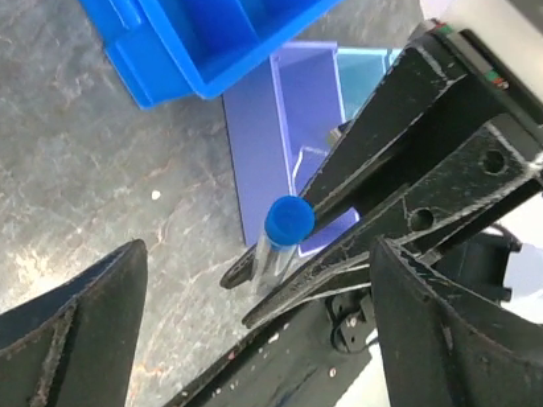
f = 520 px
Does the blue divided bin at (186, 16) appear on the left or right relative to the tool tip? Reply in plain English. Going by the photo, left.
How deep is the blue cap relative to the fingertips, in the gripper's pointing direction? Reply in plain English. It's 0.011 metres.
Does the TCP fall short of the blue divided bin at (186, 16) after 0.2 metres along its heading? Yes
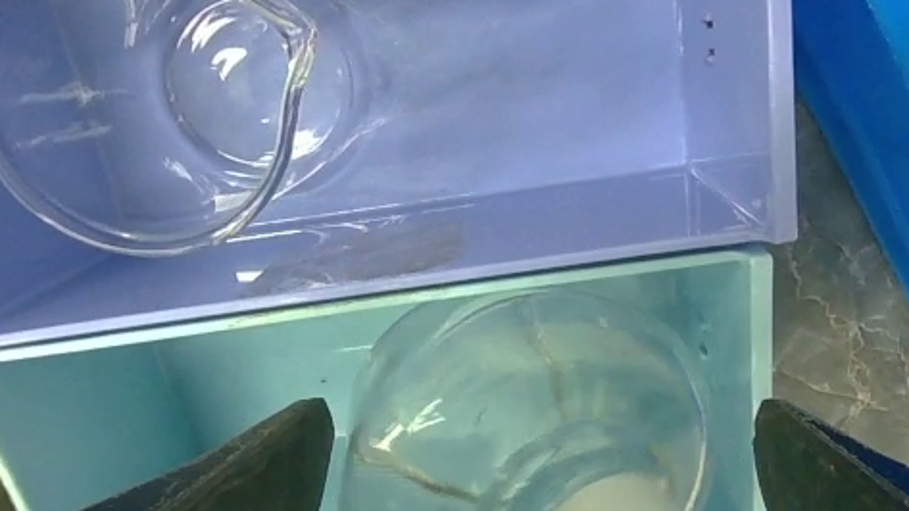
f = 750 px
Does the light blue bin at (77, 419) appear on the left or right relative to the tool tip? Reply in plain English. Going by the photo, left.
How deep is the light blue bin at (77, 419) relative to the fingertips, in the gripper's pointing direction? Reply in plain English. It's 0.019 metres.
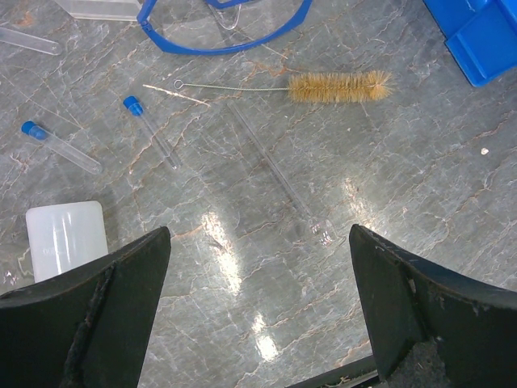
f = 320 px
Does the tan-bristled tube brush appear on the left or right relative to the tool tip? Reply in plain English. Going by the photo, right.
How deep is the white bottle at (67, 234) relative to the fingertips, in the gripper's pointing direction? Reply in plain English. It's 0.066 metres.
